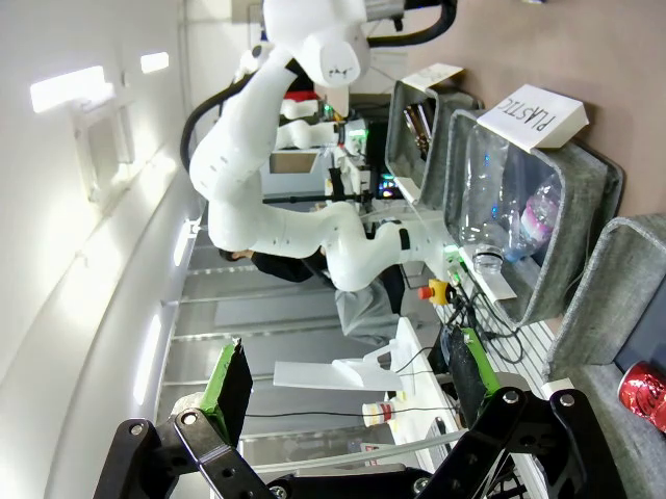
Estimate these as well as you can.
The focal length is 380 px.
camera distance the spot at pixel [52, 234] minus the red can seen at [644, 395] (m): 1.50
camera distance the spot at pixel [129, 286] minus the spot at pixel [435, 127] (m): 2.22
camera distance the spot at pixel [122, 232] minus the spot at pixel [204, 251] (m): -2.02
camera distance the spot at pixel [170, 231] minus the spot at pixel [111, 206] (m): 1.43
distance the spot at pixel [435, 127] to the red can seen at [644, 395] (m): 0.53
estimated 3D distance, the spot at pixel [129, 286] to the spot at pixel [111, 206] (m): 0.69
